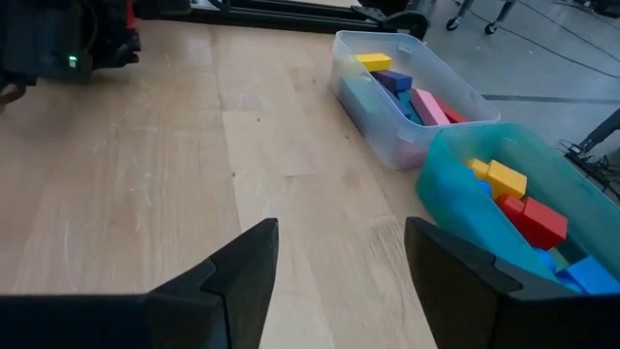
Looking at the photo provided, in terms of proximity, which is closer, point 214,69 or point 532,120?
point 214,69

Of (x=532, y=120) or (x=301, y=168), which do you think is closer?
(x=301, y=168)

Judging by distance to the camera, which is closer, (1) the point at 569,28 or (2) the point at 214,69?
(2) the point at 214,69

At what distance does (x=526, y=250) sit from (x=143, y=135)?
0.327m

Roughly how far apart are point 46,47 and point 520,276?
1.004 ft

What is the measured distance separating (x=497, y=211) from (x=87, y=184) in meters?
0.315

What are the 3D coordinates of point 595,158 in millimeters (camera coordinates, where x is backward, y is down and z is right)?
(-2108, -119, 1915)

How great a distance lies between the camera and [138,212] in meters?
0.239

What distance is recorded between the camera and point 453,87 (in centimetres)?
37.6

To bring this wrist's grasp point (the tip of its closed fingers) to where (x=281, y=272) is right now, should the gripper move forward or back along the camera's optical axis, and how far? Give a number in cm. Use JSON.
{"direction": "forward", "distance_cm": 12.3}

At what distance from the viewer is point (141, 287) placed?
0.204m

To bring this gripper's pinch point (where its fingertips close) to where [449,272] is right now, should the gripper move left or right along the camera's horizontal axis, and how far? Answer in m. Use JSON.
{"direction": "right", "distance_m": 0.024}

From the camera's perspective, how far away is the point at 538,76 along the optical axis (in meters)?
2.919

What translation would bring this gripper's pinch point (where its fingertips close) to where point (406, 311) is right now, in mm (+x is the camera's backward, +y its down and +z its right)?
(-123, 82, 59)

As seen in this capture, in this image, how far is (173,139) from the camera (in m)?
0.298

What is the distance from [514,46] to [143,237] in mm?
4138

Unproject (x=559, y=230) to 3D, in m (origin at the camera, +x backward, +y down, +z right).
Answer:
(-0.279, 0.049, 0.221)

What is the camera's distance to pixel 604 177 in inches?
77.80

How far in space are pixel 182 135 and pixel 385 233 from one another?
8.31 inches

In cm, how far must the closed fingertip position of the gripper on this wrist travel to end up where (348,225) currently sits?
16.8

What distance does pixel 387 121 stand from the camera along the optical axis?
311 mm

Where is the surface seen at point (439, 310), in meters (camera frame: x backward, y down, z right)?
(-0.083, 0.036, 0.034)

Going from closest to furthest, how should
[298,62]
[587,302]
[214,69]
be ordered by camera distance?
[587,302], [214,69], [298,62]

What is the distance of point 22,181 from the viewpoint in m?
0.235

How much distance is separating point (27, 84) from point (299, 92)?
26.0 centimetres

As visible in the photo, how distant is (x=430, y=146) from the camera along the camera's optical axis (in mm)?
292

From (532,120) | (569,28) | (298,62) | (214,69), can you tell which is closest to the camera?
(214,69)
